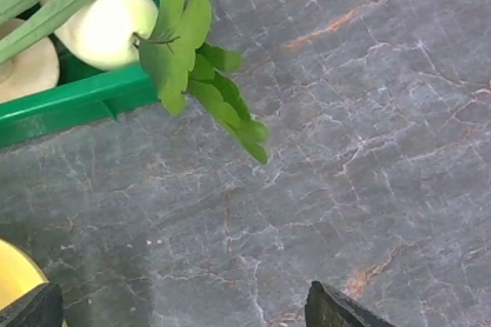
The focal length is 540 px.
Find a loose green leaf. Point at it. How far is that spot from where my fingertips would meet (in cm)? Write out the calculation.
Where the fingertips would meet: pixel (181, 297), depth ≈ 14.9 cm
Loose green leaf: pixel (192, 51), depth ≈ 23.8 cm
Forward = object depth - fingertip depth = 23.8 - 14.9 = 8.9 cm
Right of the fingertips ≈ 0.4 cm
Down from the fingertips ≈ -9.8 cm
Distance = √(forward² + right² + down²) = √(8.9² + 0.4² + (-9.8)²) = 13.2 cm
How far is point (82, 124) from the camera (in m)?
0.39
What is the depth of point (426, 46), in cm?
35.5
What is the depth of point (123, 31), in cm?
31.3
